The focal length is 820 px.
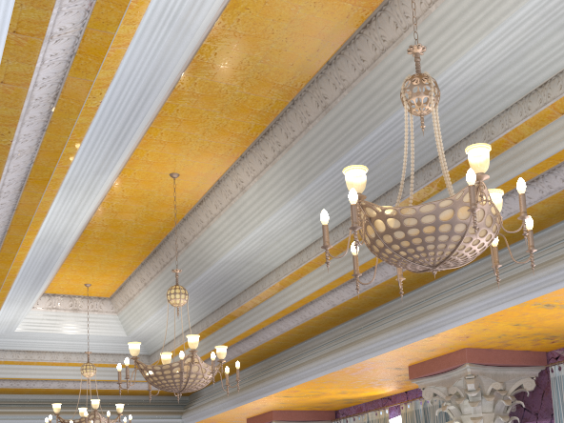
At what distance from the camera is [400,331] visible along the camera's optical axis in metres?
7.52

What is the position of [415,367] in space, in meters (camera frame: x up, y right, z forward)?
(-1.65, 1.43, 8.57)

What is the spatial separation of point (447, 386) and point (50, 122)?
515 cm

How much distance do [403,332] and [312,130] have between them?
83.1 inches

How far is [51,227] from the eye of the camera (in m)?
7.74

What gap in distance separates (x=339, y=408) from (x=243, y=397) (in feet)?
5.92

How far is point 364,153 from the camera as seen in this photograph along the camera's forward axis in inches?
255

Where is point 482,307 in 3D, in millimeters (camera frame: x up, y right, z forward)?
(-763, 1628, 6519)

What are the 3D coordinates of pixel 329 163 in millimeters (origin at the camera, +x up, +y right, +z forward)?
(367, 382, 6694)

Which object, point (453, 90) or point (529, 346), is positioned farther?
point (529, 346)

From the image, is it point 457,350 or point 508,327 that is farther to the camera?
point 457,350

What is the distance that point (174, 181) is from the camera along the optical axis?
7.97m

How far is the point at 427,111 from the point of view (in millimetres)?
4157

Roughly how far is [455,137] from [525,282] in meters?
1.20

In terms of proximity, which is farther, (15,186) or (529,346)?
(529,346)

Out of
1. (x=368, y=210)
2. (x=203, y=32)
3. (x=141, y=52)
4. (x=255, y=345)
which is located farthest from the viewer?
(x=255, y=345)

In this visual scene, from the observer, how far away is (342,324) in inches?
359

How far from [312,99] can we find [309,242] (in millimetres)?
1808

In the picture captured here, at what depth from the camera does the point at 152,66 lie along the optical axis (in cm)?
526

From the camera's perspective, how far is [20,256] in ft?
24.4

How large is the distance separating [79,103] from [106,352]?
8.56 metres

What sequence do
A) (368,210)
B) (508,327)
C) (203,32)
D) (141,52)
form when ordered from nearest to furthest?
1. (368,210)
2. (141,52)
3. (203,32)
4. (508,327)

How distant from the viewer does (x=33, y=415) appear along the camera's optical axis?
12.3m
